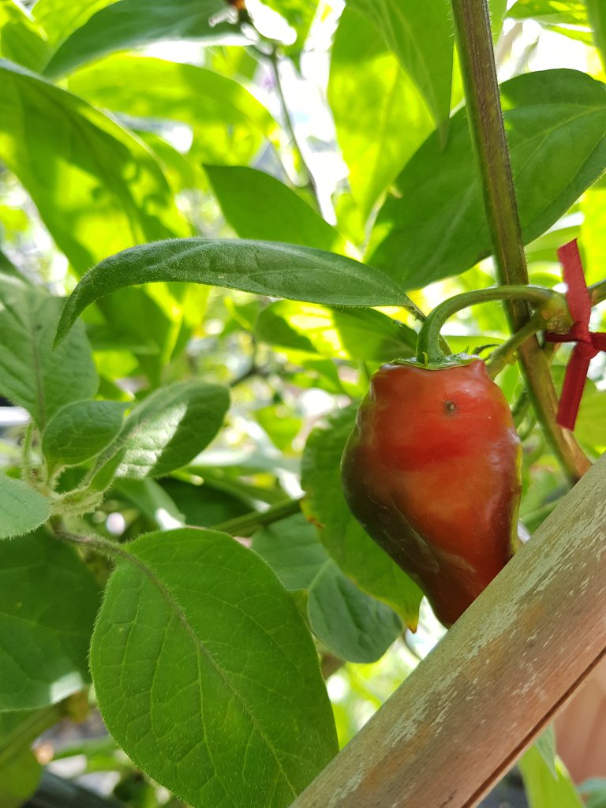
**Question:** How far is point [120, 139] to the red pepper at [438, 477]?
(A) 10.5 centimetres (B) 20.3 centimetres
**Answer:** B

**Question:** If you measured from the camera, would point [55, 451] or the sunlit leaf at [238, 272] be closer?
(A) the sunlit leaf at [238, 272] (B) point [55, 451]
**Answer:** A

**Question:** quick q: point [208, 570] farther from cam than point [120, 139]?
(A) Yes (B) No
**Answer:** B

